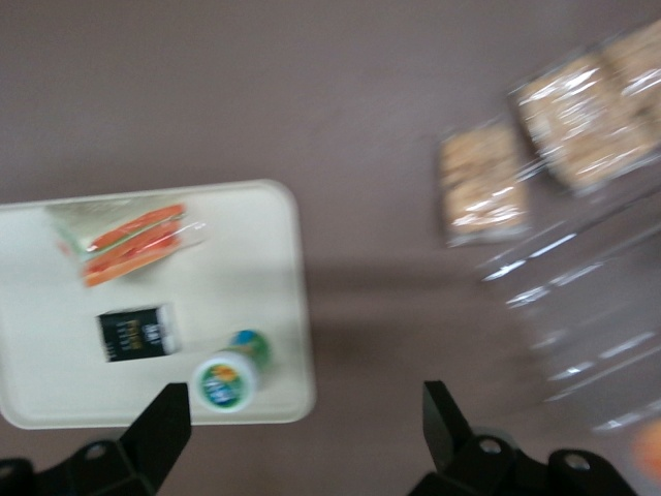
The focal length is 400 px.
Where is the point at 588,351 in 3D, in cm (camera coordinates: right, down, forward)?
(26.3, 10.7, 40.9)

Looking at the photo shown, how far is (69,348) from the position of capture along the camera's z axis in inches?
18.24

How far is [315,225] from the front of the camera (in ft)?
1.37

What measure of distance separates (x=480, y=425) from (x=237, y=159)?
0.39m

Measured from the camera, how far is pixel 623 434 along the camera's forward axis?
0.42 metres

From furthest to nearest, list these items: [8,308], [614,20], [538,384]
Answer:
1. [8,308]
2. [538,384]
3. [614,20]

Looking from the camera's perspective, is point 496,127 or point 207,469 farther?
point 207,469

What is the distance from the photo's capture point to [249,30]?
39.6cm

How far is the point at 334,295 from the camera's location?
42.8 cm

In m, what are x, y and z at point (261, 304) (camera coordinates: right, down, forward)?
(-0.080, 0.061, 0.434)

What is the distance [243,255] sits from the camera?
0.43 meters

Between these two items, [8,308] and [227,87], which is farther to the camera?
[8,308]

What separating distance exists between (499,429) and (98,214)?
0.47 metres

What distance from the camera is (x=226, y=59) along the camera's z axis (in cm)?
40.2

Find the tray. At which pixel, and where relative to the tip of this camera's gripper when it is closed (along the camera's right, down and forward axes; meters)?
[41, 332], offset (-0.336, 0.045, 0.309)

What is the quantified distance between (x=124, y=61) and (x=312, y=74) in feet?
0.66

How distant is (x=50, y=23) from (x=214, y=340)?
37.8 centimetres

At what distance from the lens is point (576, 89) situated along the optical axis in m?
0.35
